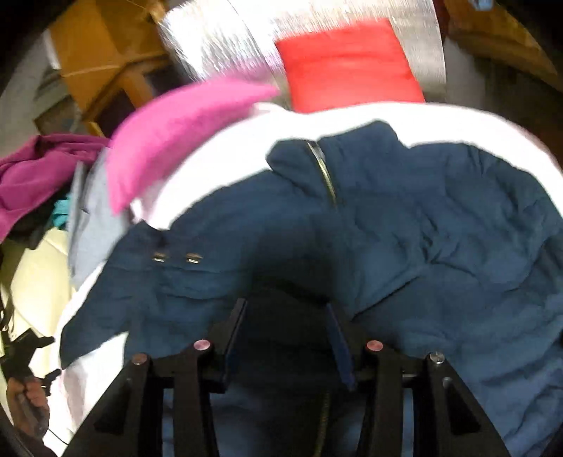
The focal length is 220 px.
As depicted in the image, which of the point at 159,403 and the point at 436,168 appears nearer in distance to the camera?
the point at 159,403

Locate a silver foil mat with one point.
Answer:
(225,42)

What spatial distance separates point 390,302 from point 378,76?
1.855ft

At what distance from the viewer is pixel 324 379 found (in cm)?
11.4

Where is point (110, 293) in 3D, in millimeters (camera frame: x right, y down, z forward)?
(-215, 57, 198)

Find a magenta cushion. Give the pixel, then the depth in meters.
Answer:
[176, 123], 0.293 meters

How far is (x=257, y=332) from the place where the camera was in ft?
0.474

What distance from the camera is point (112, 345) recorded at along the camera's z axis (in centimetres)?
20.0

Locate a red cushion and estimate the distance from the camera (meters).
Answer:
(348, 67), 0.407 meters

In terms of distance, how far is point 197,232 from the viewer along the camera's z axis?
22.9 centimetres

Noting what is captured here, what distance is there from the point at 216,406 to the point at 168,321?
0.091 metres

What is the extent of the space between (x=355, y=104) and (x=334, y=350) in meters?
0.524

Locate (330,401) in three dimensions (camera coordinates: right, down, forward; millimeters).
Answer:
(27, 91, 102)

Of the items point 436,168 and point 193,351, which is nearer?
point 193,351

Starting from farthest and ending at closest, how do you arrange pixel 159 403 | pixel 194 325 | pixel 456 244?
pixel 194 325 → pixel 456 244 → pixel 159 403

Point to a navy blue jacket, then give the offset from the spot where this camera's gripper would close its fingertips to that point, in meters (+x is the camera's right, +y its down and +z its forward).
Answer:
(405, 225), offset (0.094, -0.053, 0.024)

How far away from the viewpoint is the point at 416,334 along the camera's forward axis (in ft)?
0.352

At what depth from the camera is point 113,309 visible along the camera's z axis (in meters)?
0.185

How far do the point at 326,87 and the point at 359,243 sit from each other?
49.3 centimetres

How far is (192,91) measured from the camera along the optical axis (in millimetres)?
312

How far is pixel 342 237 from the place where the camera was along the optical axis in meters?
0.172

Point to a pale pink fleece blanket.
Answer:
(218, 183)
